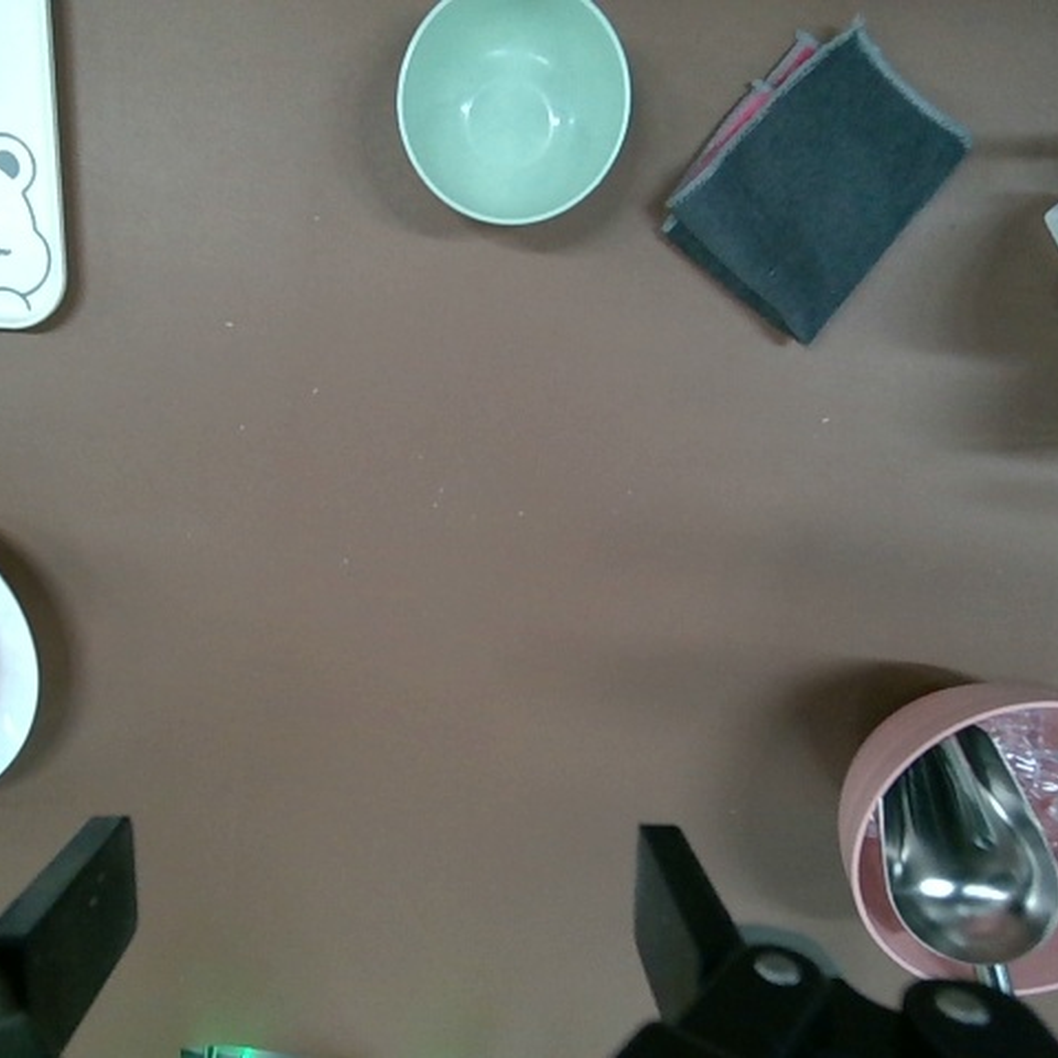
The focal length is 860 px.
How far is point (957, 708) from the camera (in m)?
0.507
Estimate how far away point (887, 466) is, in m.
0.534
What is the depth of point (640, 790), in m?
0.597
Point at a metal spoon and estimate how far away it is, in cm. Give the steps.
Position in the image: (968, 860)
Endpoints: (898, 909), (1041, 830)
Size in the image = √((1041 - 898)² + (909 - 830)²) = 163 px
Actual size ≈ 9.7 cm
Depth = focal length × actual size / size in the image = 860 × 9.7 / 163 = 51.2 cm
